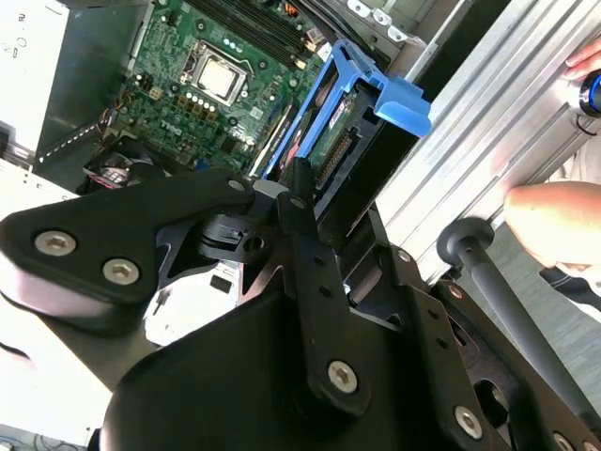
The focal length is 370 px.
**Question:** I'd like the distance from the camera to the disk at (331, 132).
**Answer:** 5.7 inches

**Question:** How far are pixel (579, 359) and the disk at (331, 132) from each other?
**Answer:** 95.7 inches

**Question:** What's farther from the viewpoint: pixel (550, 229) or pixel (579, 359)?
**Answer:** pixel (579, 359)

